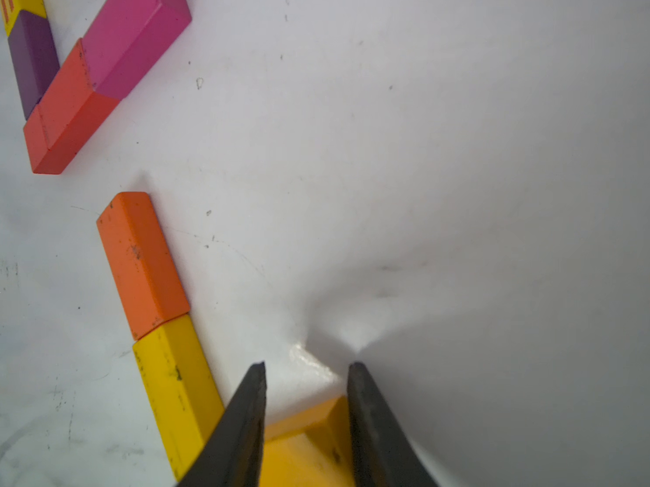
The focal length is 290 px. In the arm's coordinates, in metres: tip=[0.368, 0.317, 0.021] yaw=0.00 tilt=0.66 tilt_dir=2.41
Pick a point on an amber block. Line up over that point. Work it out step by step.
Amber block: pixel (308, 437)
Spot straight below the gripper: (320, 369)
Offset right in the image ≈ 0.005 m (as if seen from straight overhead; perspective puts the point's pixel left of the landing spot)
Offset up in the image ≈ -0.011 m
Image right, in the arm's axes = (cos(yaw), sin(yaw)) = (cos(0.00), sin(0.00)) = (1.000, 0.000)
Image up, in the arm's axes = (-sin(yaw), cos(yaw)) = (0.000, 1.000)
Move = offset right * image right + offset up * image up = 0.005 * (1.000, 0.000) + (-0.011) * (0.000, 1.000) = (0.005, -0.011) m
Target = tip + move = (0.368, 0.317) + (0.005, -0.011) = (0.373, 0.306) m
Length of the move = sqrt(0.005^2 + (-0.011)^2) = 0.012 m
Lined up to begin with (within 0.02 m)? 0.012 < 0.02, so yes
